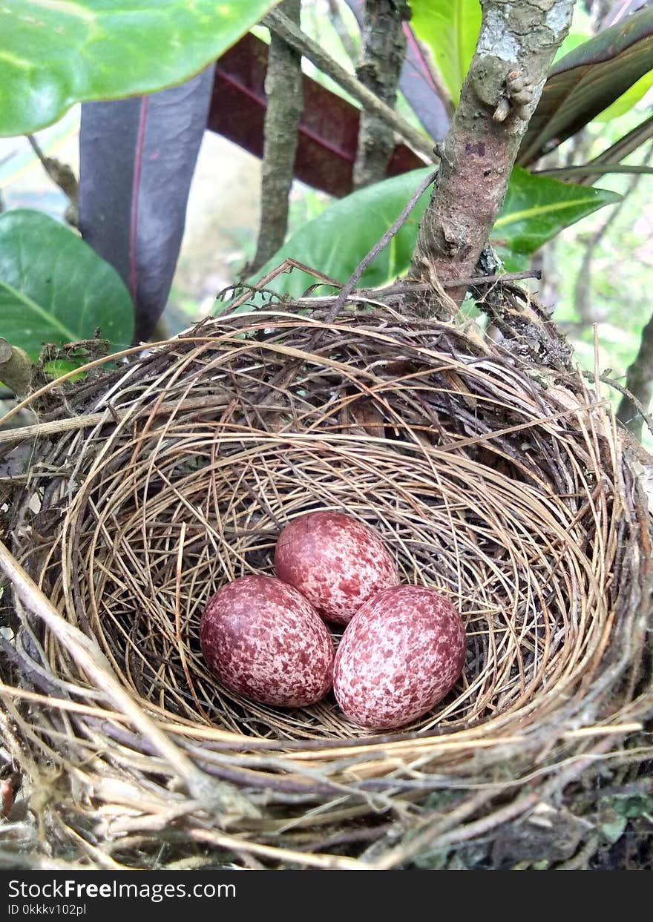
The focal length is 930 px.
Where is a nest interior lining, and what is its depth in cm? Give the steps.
Location: (346, 461)
Opposite edges: (61, 498), (610, 526)
Size in the image = sqrt((610 - 61)^2 + (526 - 498)^2) = 550 px
True size: about 8.6 cm
Distance = focal length * true size / size in the image = 930 * 8.6 / 550 = 14.5 cm
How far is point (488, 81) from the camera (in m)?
0.117
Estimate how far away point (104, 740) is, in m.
0.107
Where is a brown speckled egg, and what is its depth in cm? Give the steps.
Location: (398, 657)
Opposite edges: (353, 722), (441, 596)
Size in the image = sqrt((441 - 353)^2 + (722 - 596)^2) = 154 px
True size: about 2.2 cm
Distance = focal length * true size / size in the image = 930 * 2.2 / 154 = 13.3 cm
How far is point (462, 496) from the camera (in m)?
0.150
